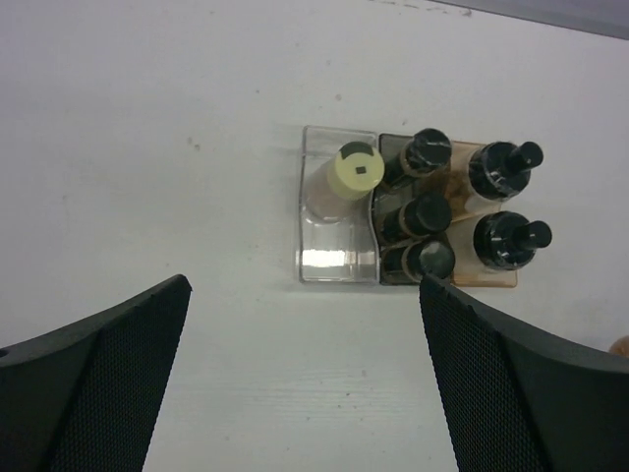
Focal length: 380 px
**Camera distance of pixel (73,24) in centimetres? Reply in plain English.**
Looking through the camera, pixel (73,24) is about 41.3cm away.

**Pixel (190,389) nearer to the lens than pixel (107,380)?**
No.

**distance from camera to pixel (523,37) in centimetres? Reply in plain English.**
The camera depth at pixel (523,37) is 54.6cm.

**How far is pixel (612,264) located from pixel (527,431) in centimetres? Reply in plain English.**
From pixel (612,264) to pixel (527,431) it is 58.1cm.

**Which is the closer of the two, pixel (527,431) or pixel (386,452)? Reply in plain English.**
In this photo, of pixel (527,431) and pixel (386,452), the one closer to the camera is pixel (527,431).

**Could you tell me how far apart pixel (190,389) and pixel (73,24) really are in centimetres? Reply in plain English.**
From pixel (190,389) to pixel (73,24) it is 41.2cm.

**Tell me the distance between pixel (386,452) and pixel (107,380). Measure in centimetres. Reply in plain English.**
The actual distance between pixel (386,452) and pixel (107,380) is close to 41.0cm.

